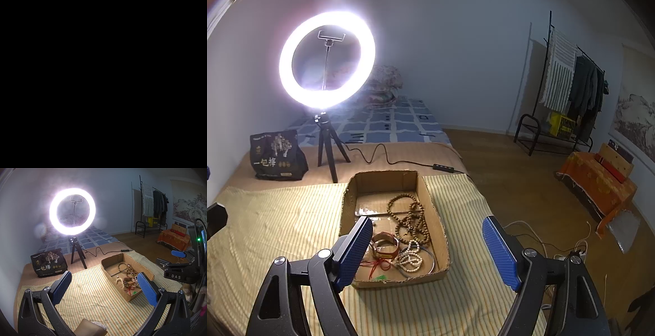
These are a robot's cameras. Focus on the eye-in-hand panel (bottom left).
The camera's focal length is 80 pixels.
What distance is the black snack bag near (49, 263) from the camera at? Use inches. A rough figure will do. 16
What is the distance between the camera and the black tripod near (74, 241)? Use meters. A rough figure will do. 0.44
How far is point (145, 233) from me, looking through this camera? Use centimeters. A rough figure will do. 206
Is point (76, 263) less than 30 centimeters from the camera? No.
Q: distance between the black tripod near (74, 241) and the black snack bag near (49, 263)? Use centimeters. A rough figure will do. 22
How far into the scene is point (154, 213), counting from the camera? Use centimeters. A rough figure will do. 187
